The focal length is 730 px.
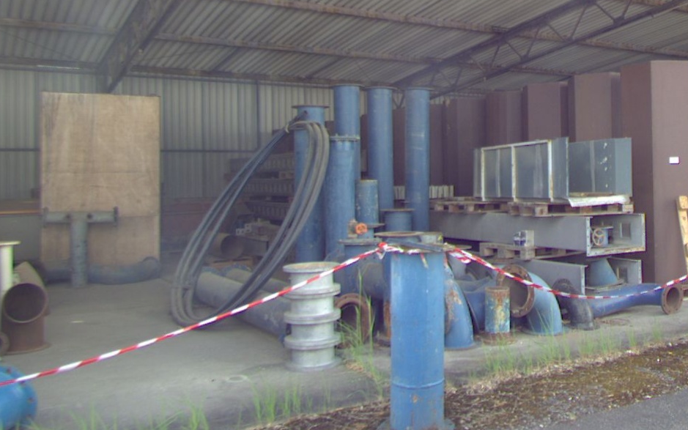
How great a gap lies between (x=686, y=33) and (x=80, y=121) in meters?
14.0

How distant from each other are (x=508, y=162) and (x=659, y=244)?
194 centimetres

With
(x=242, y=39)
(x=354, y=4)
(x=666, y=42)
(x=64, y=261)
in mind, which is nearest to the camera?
(x=64, y=261)

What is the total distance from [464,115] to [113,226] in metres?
5.63

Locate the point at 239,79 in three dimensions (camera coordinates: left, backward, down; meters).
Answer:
(2.62, -19.31, -3.39)

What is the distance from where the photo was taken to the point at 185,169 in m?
18.9

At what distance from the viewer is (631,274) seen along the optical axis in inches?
300

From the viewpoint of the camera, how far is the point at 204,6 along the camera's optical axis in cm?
1412

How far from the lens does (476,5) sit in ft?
47.6

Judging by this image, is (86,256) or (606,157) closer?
(606,157)

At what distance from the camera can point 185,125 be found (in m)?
18.8

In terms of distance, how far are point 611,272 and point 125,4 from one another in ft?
34.1

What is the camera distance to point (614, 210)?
7657 mm

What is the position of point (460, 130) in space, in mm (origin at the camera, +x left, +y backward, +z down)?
(-1869, -11464, -1286)

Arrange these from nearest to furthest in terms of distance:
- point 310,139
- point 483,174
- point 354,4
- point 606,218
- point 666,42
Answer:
point 310,139
point 606,218
point 483,174
point 354,4
point 666,42

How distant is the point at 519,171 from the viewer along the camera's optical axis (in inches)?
319

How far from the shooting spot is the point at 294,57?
18.1 metres

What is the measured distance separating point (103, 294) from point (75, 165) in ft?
8.18

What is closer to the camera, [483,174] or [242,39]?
[483,174]

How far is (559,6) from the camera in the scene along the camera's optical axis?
46.4 feet

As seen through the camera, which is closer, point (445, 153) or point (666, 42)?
point (445, 153)

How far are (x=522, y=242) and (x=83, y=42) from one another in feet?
38.7

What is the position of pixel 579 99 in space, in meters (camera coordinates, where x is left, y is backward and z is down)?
(-3.01, -8.93, -1.41)
